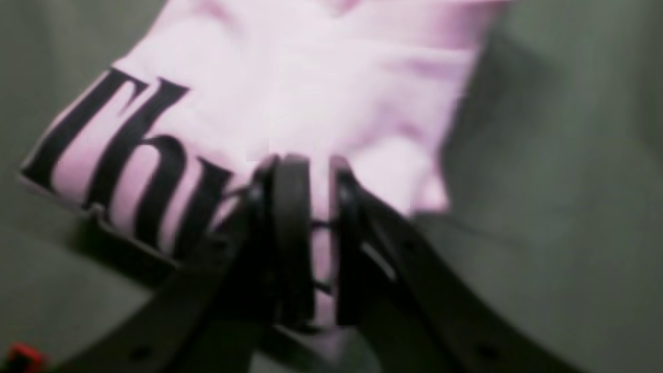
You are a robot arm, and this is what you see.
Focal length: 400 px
Query: Can you tell how far pixel (111, 126) is from the camera? Give it in centimetres.
Result: 17.7cm.
Query: the depth at the table at (617, 171)? Give it in centimetres.
Result: 22.3cm.
Query: which one is more distant pixel (97, 71) or pixel (4, 326)
Result: Pixel (97, 71).
Query: Of pixel (462, 335) and pixel (610, 101), which one is farther from the camera?
Result: Pixel (610, 101).
Query: Is pixel (510, 276) at a shallower depth than pixel (568, 71)? (yes/no)
Result: Yes.
Query: Any idea how far pixel (568, 71) is from the table at (617, 171)? Give it in centimetres.
Result: 6.7cm.
